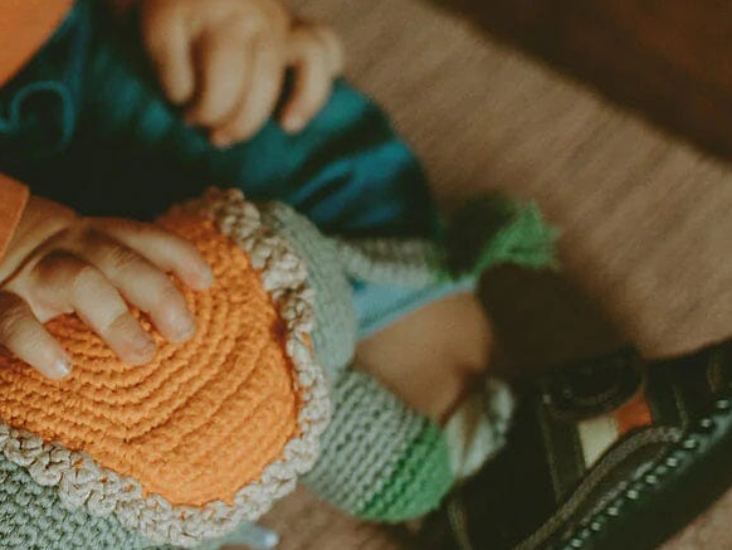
> I need to know: is the black leather baby shoe at (x=605, y=475) over 1 m from the camera?
No.
> Could you estimate how far the gray crochet elephant toy at (x=84, y=511) is from the camera (metres)? Digits only.
0.480
> Checking: how far is the child's sock at (x=478, y=427) from my camera right now (metres)? Digits only.
0.568
> Depth comparison between the spot at (x=453, y=527) and the spot at (x=449, y=87): which is farther?
spot at (x=449, y=87)
> I want to know how far the spot at (x=513, y=72) is from the camera. Give it in metres. Digits only.
0.717
> What distance separates the spot at (x=174, y=315) from the camera (metres)? Digits only.
0.483
